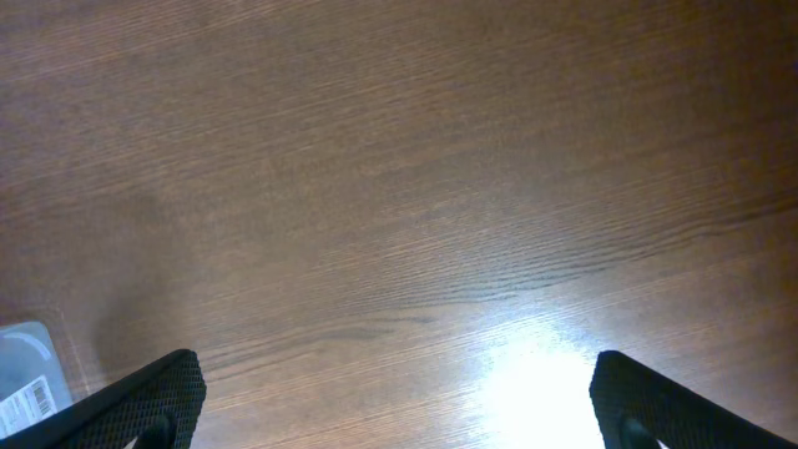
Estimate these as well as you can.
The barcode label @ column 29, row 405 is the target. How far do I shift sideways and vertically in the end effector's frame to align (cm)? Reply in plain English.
You'd move 27.2 cm to the left and 17.6 cm down.
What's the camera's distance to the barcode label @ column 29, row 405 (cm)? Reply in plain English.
Approximately 29.8 cm.
